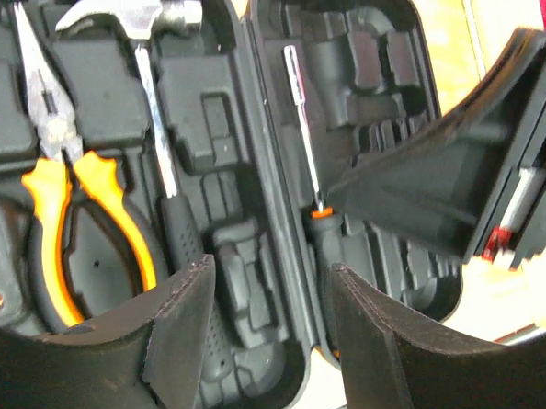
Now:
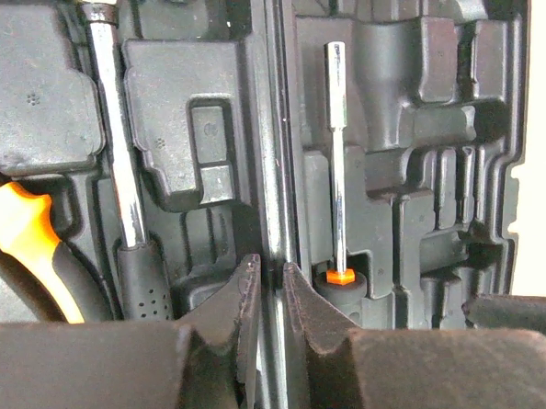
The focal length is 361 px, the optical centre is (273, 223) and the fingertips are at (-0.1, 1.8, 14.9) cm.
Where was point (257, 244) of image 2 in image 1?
[258, 190]
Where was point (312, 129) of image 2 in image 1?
[285, 112]
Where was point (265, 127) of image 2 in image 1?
[252, 107]
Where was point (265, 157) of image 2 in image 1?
[255, 127]
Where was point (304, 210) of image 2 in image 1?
[287, 166]
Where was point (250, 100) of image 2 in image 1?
[241, 91]
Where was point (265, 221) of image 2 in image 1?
[261, 172]
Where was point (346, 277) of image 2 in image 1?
[326, 212]
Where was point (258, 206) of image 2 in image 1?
[255, 162]
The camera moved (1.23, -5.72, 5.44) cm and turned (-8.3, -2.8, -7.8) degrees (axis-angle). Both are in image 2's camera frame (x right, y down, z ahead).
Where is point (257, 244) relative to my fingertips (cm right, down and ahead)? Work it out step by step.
Match in image 1: (258, 190)
Lens distortion: small
Corrected for the turn = (258, 190) rotated by (8.3, 2.8, 7.8) degrees = (284, 136)
Parallax in y = 136 - 244 = -108 px
Pixels from centre = 136 - 223 = -87 px
Depth = (focal length · move down - pixels from centre · move ahead) / parallax = (361 · (-5.72) - (-87) · 5.44) / (-108) = (-2064.92 - (-473.28)) / (-108) = -1591.64 / (-108) = 14.7 cm
Right of the camera = (x - centre x) · depth / focal length = (257 - 273) · 14.7 / 361 = -0.7 cm
Down from the camera = (y - centre y) · depth / focal length = (244 - 223) · 14.7 / 361 = 0.9 cm
Offset = (right, down, depth) - fingertips = (-0.7, 0.9, 14.7) - (-0.1, 1.8, 14.9) = (-0.6, -0.9, -0.2) cm
Is that point where the fingertips would close? maybe
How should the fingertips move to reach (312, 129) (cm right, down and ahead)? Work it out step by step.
Match in image 1: (285, 112)
Lens distortion: small
Corrected for the turn = (285, 112) rotated by (8.3, 2.8, 7.8) degrees = (323, 55)
Parallax in y = 55 - 129 = -74 px
Pixels from centre = 55 - 223 = -168 px
Depth = (focal length · move down - pixels from centre · move ahead) / parallax = (361 · (-5.72) - (-168) · 5.44) / (-74) = (-2064.92 - (-913.92)) / (-74) = -1151 / (-74) = 15.6 cm
Right of the camera = (x - centre x) · depth / focal length = (312 - 273) · 15.6 / 361 = 1.7 cm
Down from the camera = (y - centre y) · depth / focal length = (129 - 223) · 15.6 / 361 = -4.1 cm
Offset = (right, down, depth) - fingertips = (1.7, -4.1, 15.6) - (-0.1, 1.8, 14.9) = (1.8, -5.9, 0.7) cm
Is that point where the fingertips would close? no
